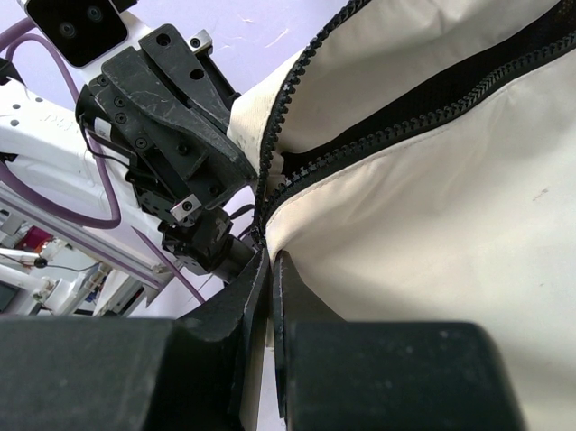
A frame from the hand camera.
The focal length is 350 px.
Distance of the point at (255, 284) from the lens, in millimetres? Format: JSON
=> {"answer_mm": 104}
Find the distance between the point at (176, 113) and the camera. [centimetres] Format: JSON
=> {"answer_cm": 17.3}
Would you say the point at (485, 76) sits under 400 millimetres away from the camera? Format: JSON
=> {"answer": true}
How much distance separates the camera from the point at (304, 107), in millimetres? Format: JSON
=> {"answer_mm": 153}
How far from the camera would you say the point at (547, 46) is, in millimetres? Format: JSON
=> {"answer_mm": 165}
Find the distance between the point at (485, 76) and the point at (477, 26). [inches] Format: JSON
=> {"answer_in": 0.9}
